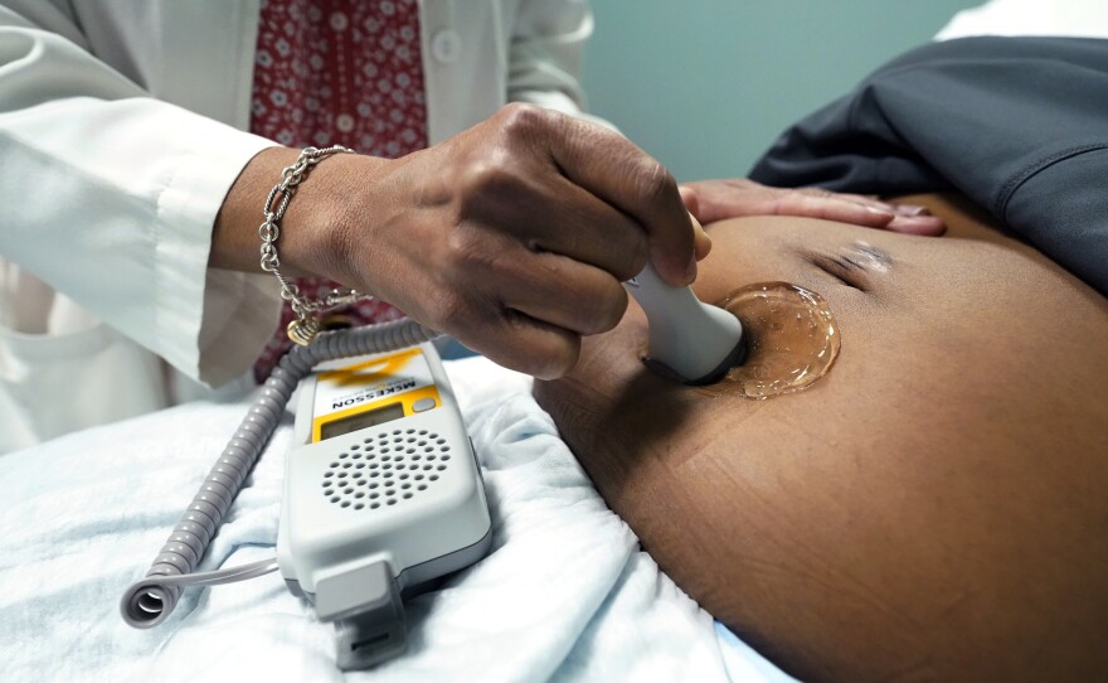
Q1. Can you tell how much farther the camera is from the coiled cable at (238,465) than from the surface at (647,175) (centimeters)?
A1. 5.9 centimetres.

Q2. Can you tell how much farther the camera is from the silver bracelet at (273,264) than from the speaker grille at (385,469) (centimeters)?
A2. 4.9 centimetres.

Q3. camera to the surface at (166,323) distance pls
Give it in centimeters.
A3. 32.2 centimetres.

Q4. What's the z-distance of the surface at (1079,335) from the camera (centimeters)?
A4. 23.9 centimetres.

